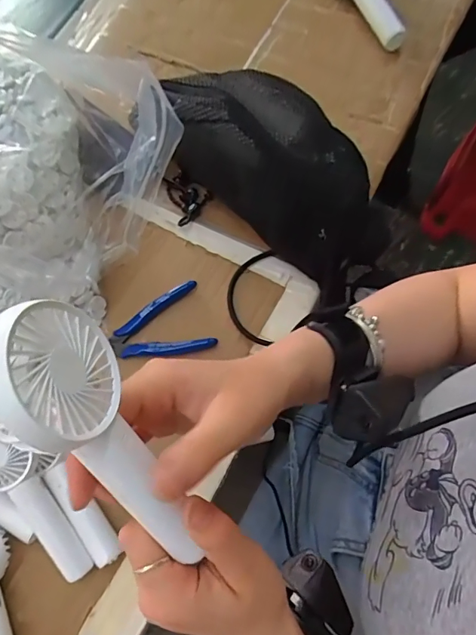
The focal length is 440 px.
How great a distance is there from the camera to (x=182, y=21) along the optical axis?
56.9cm

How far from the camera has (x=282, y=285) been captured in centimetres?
43.2

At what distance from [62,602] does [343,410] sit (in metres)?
0.279

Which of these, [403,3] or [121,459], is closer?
[121,459]

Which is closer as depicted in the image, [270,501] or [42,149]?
[42,149]

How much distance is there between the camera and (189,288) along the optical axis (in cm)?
42.7

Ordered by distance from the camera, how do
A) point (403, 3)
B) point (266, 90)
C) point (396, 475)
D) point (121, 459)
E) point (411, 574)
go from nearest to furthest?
point (121, 459)
point (411, 574)
point (396, 475)
point (266, 90)
point (403, 3)

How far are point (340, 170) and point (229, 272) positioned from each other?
136 millimetres

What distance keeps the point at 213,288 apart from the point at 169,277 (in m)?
0.049

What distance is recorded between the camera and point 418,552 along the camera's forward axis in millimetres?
237

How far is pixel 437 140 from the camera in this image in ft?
4.307

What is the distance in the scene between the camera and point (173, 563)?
205mm

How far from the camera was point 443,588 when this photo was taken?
0.219 m

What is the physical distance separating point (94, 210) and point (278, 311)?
0.219 metres

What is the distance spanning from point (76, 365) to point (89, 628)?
0.283m

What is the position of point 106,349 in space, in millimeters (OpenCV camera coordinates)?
(-57, 14, 189)

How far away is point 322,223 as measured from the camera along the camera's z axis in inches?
16.19

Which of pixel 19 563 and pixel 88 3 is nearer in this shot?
pixel 19 563

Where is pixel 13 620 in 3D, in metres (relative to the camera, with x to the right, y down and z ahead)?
(-0.184, 0.248, 0.331)

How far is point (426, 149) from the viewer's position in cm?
127.9

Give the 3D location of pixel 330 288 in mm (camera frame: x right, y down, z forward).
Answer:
(87, -26, 425)

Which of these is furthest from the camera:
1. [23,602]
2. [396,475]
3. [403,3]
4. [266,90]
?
[403,3]

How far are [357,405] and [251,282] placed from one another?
0.204 metres
